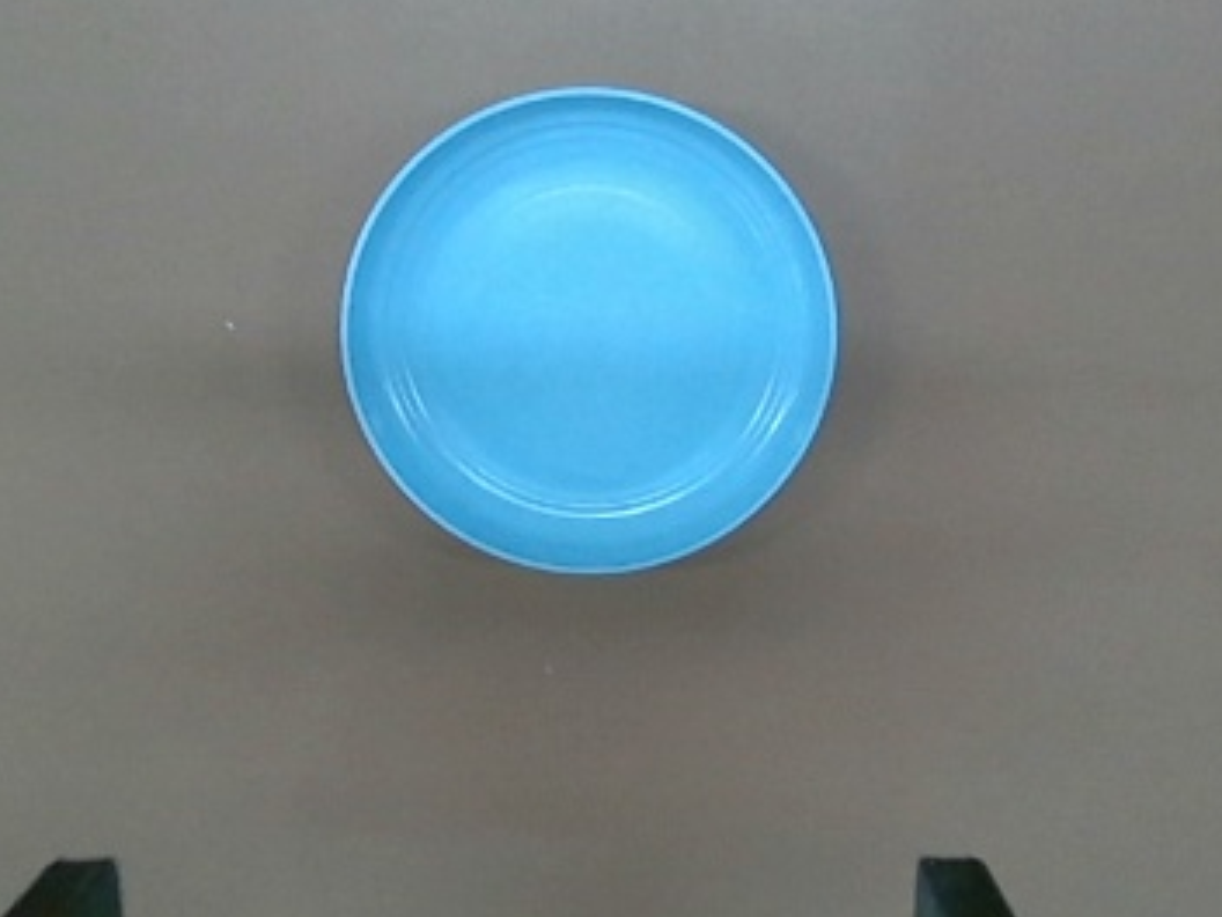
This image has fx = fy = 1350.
**Judging by the image, how wide do you think the blue plate is? Use m. Roughly is fine. Tell me briefly.**
About 0.20 metres across.

**How much distance separates the camera from the blue plate? Use m. Roughly is fine. Tell me briefly.**
Estimated at 0.56 metres.

